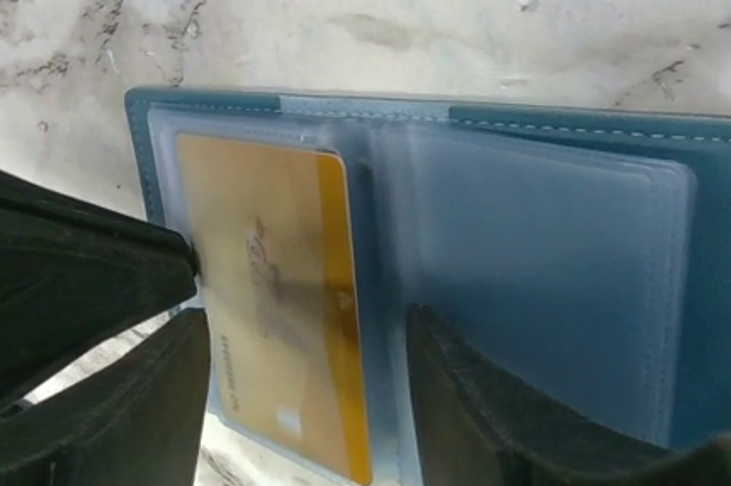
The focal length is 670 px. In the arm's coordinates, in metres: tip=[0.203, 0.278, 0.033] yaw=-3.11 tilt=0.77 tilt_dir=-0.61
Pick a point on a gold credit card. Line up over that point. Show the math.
Gold credit card: pixel (269, 220)
Spot straight below the gripper: (330, 304)
Gap right in the picture ≈ -0.018 m
Gap up in the picture ≈ 0.017 m
Picture right, in the arm's axes = (cos(yaw), sin(yaw)) = (cos(-3.11), sin(-3.11)) = (-1.000, -0.032)
Picture up, in the arm's axes = (-sin(yaw), cos(yaw)) = (0.032, -1.000)
Move = gap right × picture right + gap up × picture up = -0.018 × (-1.000, -0.032) + 0.017 × (0.032, -1.000) = (0.019, -0.016) m
Target = tip + move = (0.203, 0.278) + (0.019, -0.016) = (0.222, 0.262) m
Length of the move = √(0.019² + (-0.016)²) = 0.025 m
Lined up to begin with (within 0.02 m)? 0.025 ≥ 0.02, so no
